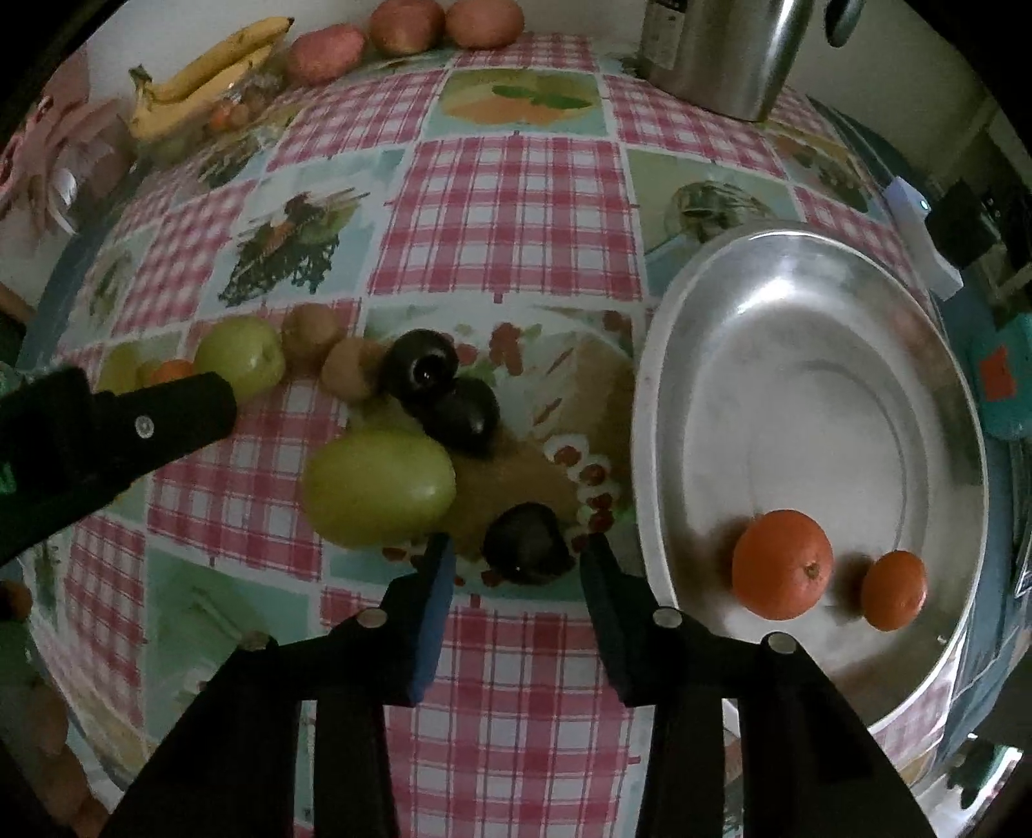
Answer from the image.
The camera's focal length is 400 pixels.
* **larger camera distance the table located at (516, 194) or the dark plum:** The table.
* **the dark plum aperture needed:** 2.6 cm.
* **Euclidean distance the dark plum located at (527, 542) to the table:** 16.2 cm.
